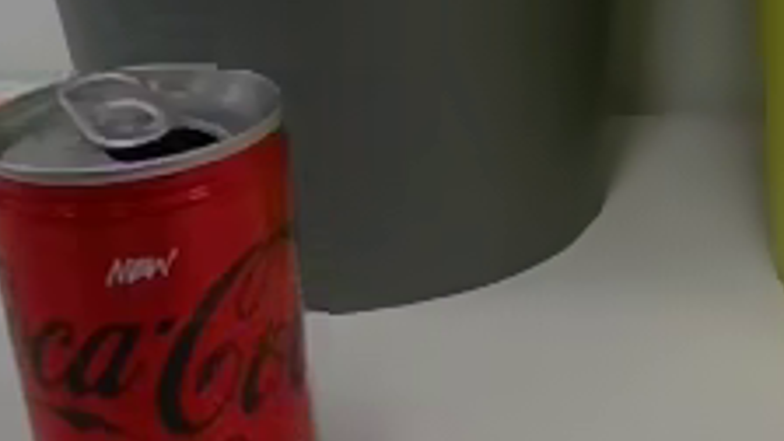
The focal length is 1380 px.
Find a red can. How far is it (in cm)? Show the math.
Pixel: (148, 267)
Opposite edges: (25, 400), (302, 354)
Apparent span = √((302 − 25)² + (400 − 354)²) = 281 px
True span ≈ 4.7 cm
Depth = focal length × true span ÷ apparent span = 1380 × 4.7 ÷ 281 = 23.1 cm
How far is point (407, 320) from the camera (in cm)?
38.2
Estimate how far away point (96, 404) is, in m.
0.224
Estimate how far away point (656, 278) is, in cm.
39.2
